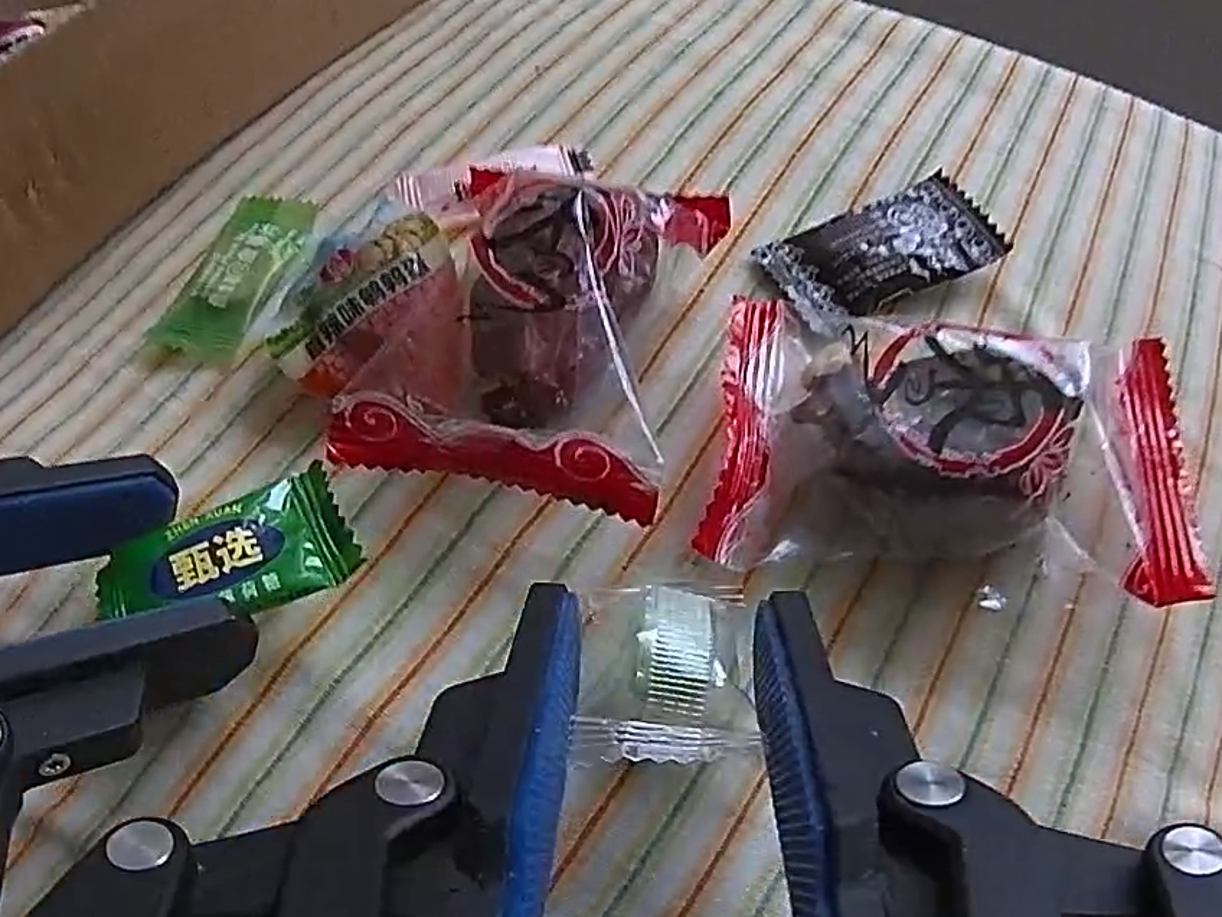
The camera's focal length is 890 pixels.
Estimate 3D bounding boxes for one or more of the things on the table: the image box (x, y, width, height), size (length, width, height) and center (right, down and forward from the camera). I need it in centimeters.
1. red clear snack package: [693, 298, 523, 308], [8.4, 4.9, 2.7], [5.8, -0.1, 13.9] cm
2. red clear snack package: [326, 169, 403, 356], [6.7, 5.7, 3.4], [-1.3, -2.5, 15.4] cm

